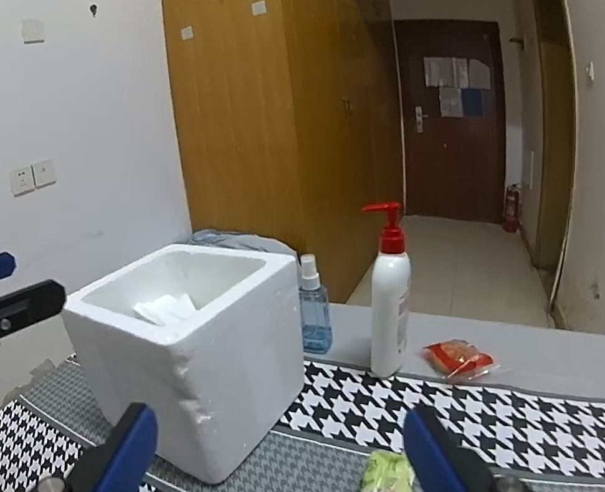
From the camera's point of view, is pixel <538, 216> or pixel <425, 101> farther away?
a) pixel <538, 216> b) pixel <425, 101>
b
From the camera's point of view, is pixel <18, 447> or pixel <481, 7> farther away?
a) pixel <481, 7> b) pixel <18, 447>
a
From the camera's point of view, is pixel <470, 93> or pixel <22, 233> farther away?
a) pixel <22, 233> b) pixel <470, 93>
b
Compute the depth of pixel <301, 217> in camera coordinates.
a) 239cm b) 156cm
b
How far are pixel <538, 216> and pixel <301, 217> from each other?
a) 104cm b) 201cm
b
